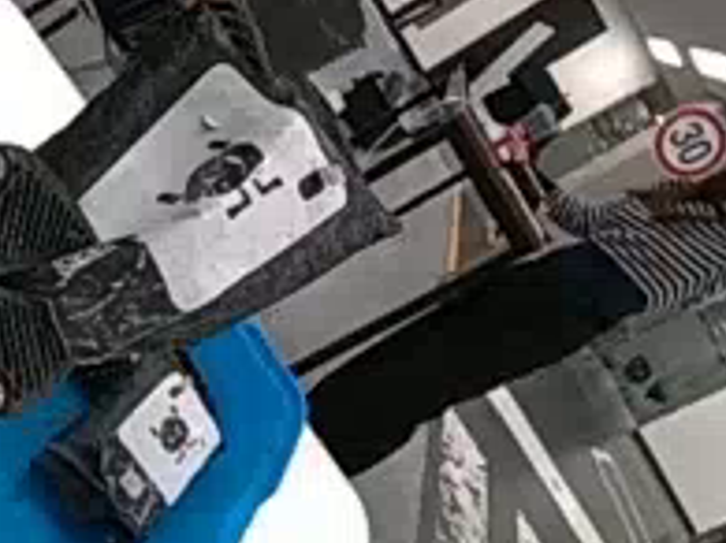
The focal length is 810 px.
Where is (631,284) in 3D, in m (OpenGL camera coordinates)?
(0.650, -0.032, -1.978)

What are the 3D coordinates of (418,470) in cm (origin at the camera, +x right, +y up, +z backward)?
(22.3, -80.9, -328.6)

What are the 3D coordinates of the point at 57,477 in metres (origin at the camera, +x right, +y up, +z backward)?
(-0.164, -0.111, -0.430)

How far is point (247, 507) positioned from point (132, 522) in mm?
68

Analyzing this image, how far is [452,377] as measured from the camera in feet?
6.359

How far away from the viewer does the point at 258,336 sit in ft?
1.927

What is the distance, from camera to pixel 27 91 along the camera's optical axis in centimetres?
62.5

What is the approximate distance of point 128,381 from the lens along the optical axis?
471mm

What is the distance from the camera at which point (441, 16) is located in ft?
19.464

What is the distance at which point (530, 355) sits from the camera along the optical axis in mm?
1944

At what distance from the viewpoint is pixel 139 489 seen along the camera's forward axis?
0.438 m

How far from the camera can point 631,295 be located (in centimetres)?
197.6

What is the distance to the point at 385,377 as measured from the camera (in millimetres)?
1946
